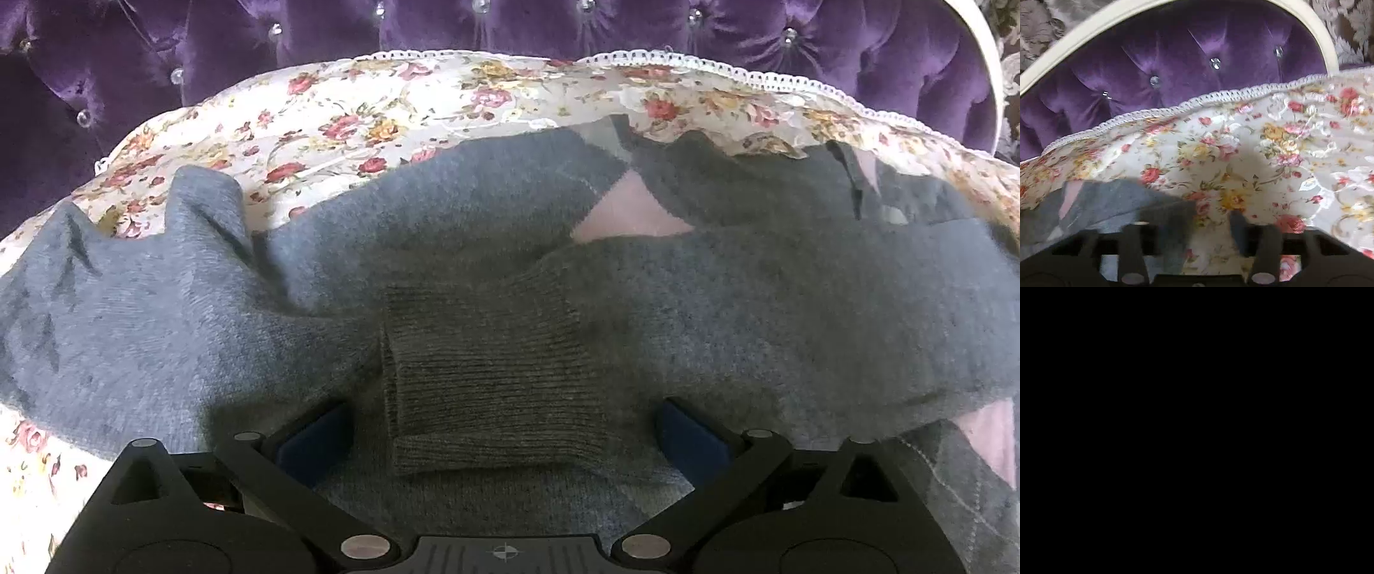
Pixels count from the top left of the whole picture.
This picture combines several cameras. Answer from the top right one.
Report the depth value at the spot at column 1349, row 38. The spot at column 1349, row 38 sits about 31.2 centimetres away.
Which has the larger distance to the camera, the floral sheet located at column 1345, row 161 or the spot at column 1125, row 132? It's the spot at column 1125, row 132.
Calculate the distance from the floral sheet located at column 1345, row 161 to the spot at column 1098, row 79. I get 34.4 centimetres.
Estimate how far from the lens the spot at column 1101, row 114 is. 34.1 centimetres from the camera.
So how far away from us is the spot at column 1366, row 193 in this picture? Approximately 13.1 centimetres.
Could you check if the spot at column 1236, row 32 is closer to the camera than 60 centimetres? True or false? true
